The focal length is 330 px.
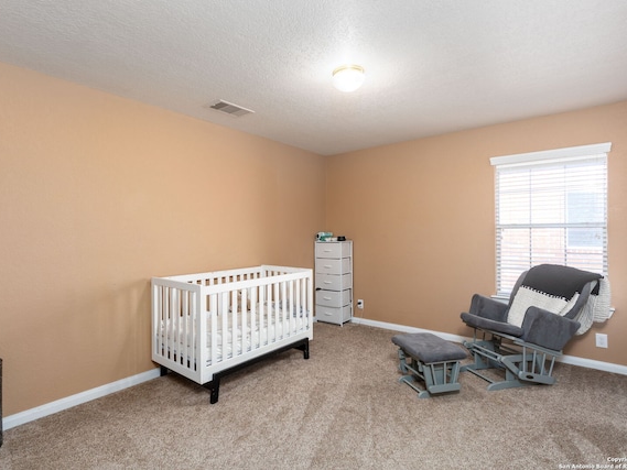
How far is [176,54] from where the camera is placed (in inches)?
80.0

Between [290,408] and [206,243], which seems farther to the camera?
[206,243]

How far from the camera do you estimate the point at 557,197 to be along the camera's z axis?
324cm

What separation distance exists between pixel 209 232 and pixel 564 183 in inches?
134

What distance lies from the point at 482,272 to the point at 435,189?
1037 mm

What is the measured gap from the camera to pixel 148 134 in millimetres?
2784

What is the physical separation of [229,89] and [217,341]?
1933 mm

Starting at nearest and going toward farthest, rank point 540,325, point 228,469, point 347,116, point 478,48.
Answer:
point 228,469 < point 478,48 < point 540,325 < point 347,116

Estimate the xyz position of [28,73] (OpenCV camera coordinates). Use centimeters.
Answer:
(-190, -108, 214)

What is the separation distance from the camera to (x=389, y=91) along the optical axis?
2.64 metres

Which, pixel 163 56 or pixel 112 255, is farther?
pixel 112 255

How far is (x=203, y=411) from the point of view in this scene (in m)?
2.25

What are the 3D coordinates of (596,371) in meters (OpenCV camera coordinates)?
(2.43, 1.18, 2.96)

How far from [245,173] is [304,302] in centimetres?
157

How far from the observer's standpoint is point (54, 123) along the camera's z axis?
2.26 meters

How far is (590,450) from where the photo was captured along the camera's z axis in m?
1.89

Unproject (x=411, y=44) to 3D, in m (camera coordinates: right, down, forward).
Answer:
(0.57, -1.12, 1.97)

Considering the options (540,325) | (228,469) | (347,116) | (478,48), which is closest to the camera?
(228,469)

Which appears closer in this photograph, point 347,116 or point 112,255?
point 112,255

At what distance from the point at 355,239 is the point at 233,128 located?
2136mm

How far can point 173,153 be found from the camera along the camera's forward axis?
2.98 metres

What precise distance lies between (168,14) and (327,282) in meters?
3.41

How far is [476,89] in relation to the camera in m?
2.64
